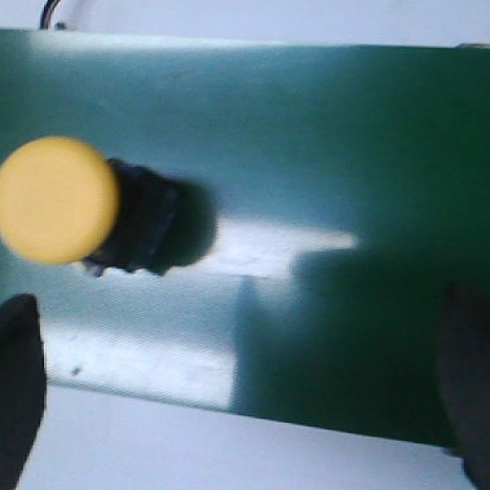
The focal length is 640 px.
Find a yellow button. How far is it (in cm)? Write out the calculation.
Pixel: (54, 191)
Endpoints: (54, 137), (54, 263)
Span in the image = 263 - 137 = 126 px
Physical span ≈ 3.5 cm
Depth = focal length × physical span / span in the image = 640 × 3.5 / 126 = 17.8 cm
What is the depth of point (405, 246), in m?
0.236
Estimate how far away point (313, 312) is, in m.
0.238
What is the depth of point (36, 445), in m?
0.318
